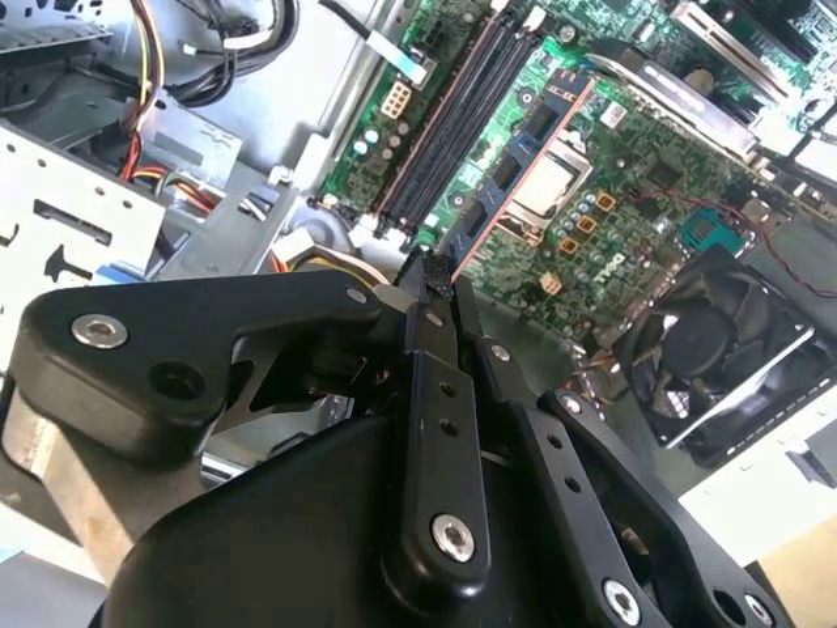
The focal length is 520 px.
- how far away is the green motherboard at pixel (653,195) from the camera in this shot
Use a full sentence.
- In this image, the depth of the green motherboard at pixel (653,195) is roughly 0.343 meters.
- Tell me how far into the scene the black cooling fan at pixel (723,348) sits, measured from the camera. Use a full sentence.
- Looking through the camera, the black cooling fan at pixel (723,348) is about 0.270 meters away.
